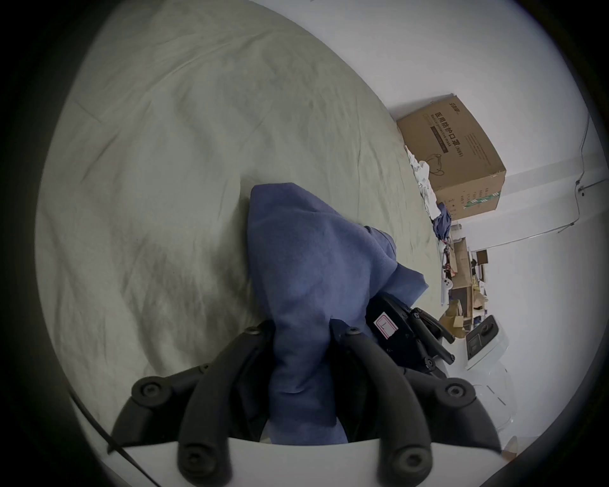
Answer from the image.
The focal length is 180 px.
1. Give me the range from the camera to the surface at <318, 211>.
11.8 centimetres
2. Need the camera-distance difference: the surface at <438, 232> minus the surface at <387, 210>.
52.7 centimetres
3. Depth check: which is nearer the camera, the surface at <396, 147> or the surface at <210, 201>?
The surface at <210, 201>
